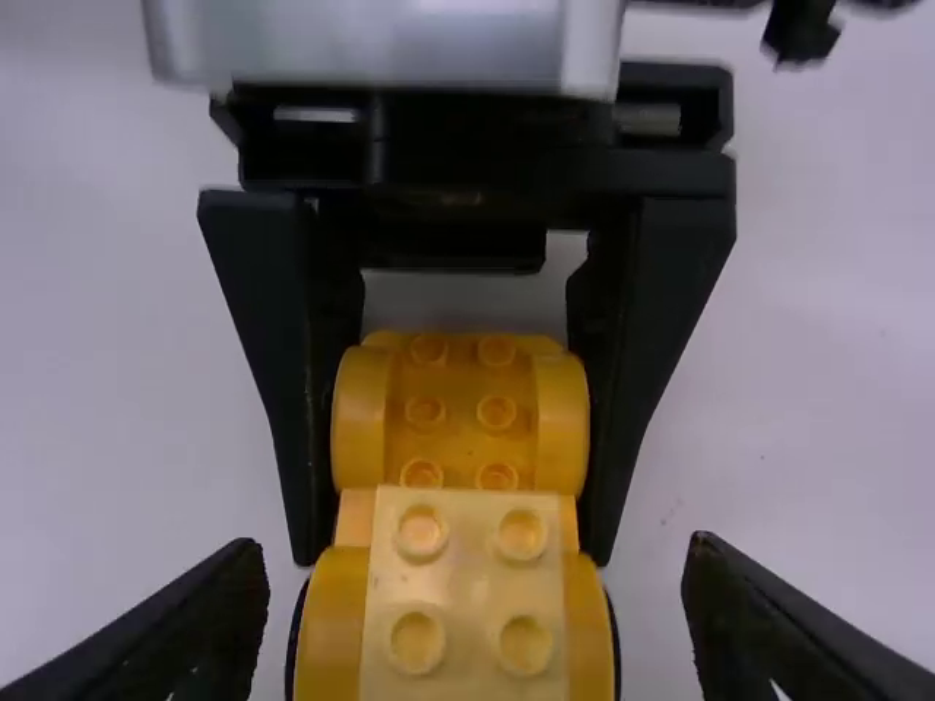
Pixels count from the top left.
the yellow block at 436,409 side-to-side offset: 8mm left
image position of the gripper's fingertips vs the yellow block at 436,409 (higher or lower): lower
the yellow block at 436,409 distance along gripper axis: 39mm
